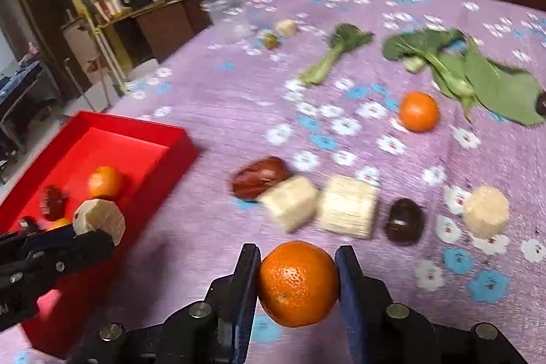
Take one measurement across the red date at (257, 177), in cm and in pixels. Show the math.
Physical size: about 4.6 cm
Opposite edges: (233, 194), (284, 160)
Size in the image = sqrt((284 - 233)^2 + (194 - 160)^2) = 61 px
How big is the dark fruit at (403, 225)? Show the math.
Physical size: about 2.8 cm
Opposite edges: (397, 245), (413, 200)
Size in the image = sqrt((413 - 397)^2 + (245 - 200)^2) = 48 px
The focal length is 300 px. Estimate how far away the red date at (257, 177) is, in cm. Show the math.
Depth = focal length * physical size / size in the image = 300 * 4.6 / 61 = 22.6 cm
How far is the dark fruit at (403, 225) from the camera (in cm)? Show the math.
Depth = focal length * physical size / size in the image = 300 * 2.8 / 48 = 17.5 cm
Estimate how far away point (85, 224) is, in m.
0.144
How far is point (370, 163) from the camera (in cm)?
22.3
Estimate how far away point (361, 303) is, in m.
0.081
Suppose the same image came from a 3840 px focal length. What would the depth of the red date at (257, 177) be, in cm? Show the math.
Depth = focal length * physical size / size in the image = 3840 * 4.6 / 61 = 289.6 cm
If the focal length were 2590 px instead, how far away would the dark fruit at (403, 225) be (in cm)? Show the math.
Depth = focal length * physical size / size in the image = 2590 * 2.8 / 48 = 151.1 cm
